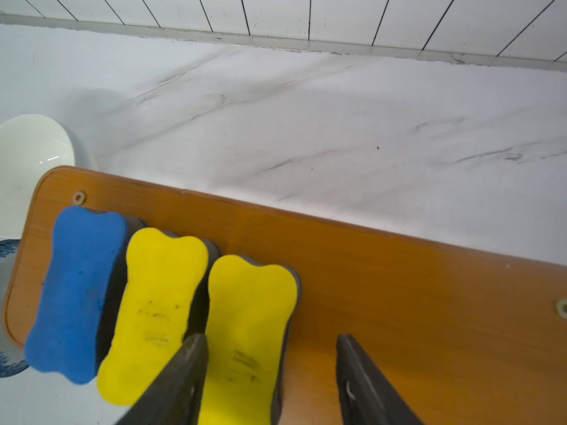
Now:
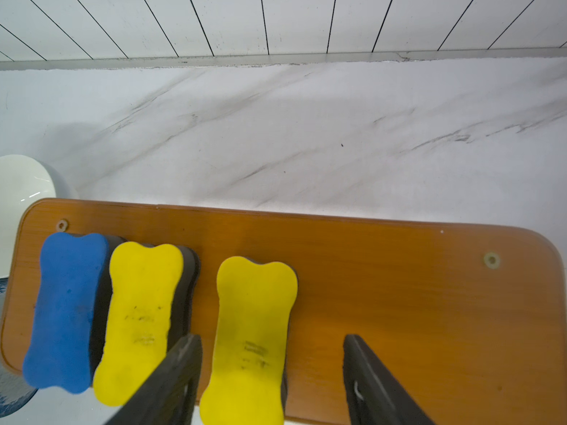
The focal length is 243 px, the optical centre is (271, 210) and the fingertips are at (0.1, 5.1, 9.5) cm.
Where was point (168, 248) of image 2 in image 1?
[193, 241]
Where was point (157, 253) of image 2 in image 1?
[181, 246]
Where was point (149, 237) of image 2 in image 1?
[170, 223]
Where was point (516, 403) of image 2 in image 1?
out of view
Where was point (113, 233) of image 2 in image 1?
[132, 214]
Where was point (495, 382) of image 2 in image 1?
out of view
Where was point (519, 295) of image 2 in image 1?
out of view
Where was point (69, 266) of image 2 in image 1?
[83, 244]
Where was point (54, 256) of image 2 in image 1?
[68, 231]
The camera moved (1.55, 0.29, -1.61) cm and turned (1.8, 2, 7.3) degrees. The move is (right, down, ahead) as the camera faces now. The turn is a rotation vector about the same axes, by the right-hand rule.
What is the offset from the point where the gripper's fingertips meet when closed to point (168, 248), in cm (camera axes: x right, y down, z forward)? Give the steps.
Same point in image 1: (193, 241)
Lens distortion: small
Corrected for the turn = (193, 241) rotated by (-1.8, -2, -7.3) degrees = (188, 260)
Parallax in x = 188 - 168 = 20 px
Pixels from centre = 188 - 271 = -83 px
Depth = (focal length * move right - pixels from centre * move ahead) / parallax = (243 * 1.55 - (-83) * (-1.61)) / 20 = (376.65 - 133.63) / 20 = 243.02 / 20 = 12.2 cm
Right of the camera = (x - centre x) * depth / focal length = (168 - 271) * 12.2 / 243 = -5.2 cm
Down from the camera = (y - centre y) * depth / focal length = (248 - 210) * 12.2 / 243 = 1.9 cm
From the fingertips = (right, down, depth) - fingertips = (-5.2, 1.9, 12.2) - (0.1, 5.1, 9.5) = (-5.3, -3.2, 2.7) cm
Would the fingertips close on that exact spot? no
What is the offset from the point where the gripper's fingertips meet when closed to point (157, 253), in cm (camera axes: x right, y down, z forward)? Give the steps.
Same point in image 1: (181, 246)
Lens distortion: small
Corrected for the turn = (181, 246) rotated by (-1.8, -2, -7.3) degrees = (177, 266)
Parallax in x = 177 - 157 = 20 px
Pixels from centre = 177 - 271 = -94 px
Depth = (focal length * move right - pixels from centre * move ahead) / parallax = (243 * 1.55 - (-94) * (-1.61)) / 20 = (376.65 - 151.34) / 20 = 225.31 / 20 = 11.3 cm
Right of the camera = (x - centre x) * depth / focal length = (157 - 271) * 11.3 / 243 = -5.3 cm
Down from the camera = (y - centre y) * depth / focal length = (253 - 210) * 11.3 / 243 = 2.0 cm
From the fingertips = (right, down, depth) - fingertips = (-5.3, 2.0, 11.3) - (0.1, 5.1, 9.5) = (-5.4, -3.1, 1.8) cm
Would the fingertips close on that exact spot? no
